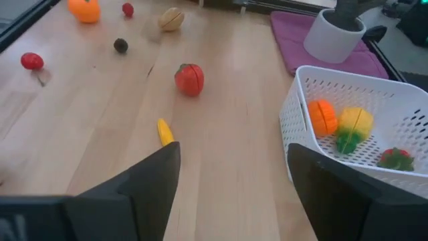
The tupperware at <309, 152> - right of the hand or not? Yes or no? Yes.
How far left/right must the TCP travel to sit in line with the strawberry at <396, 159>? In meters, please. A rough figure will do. Roughly 0.24 m to the right for the strawberry at <396, 159>.
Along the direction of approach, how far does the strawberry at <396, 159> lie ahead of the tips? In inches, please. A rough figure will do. 7 in or so.
